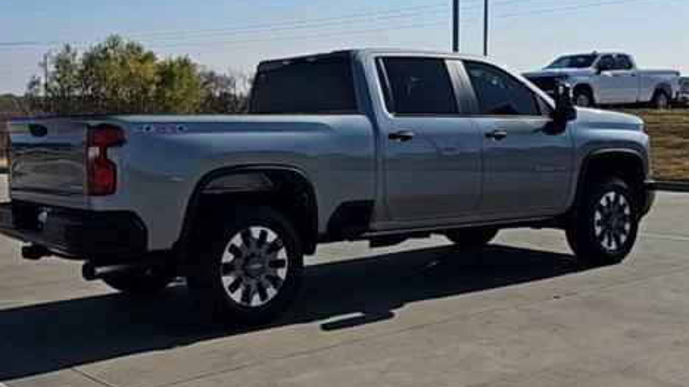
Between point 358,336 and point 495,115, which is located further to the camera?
point 495,115

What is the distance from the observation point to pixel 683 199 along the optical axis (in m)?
16.0

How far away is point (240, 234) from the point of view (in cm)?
643

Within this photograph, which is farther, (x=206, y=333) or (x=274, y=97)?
(x=274, y=97)

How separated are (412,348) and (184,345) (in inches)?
59.1

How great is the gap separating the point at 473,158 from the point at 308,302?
1838 mm

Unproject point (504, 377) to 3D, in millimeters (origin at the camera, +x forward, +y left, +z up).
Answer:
(5284, -904, -1042)

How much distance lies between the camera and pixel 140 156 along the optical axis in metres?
5.91

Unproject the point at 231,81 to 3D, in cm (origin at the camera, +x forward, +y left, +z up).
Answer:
(3689, 450, 447)

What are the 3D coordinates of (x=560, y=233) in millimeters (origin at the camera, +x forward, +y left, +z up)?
(11474, -2648, -488)

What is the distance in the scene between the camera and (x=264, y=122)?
6.53m

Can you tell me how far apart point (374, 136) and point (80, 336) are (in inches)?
103

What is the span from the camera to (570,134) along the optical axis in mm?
8654

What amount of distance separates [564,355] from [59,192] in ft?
11.5

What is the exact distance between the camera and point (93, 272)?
19.9ft

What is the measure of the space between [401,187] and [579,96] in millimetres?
18075

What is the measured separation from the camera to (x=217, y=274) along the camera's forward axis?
631 centimetres

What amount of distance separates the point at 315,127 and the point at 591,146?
3234 millimetres

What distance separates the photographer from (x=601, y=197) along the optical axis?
893 cm

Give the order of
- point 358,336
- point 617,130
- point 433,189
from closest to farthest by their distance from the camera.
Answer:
point 358,336 → point 433,189 → point 617,130

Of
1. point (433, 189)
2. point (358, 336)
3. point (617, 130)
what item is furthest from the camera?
point (617, 130)

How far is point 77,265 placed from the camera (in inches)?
372
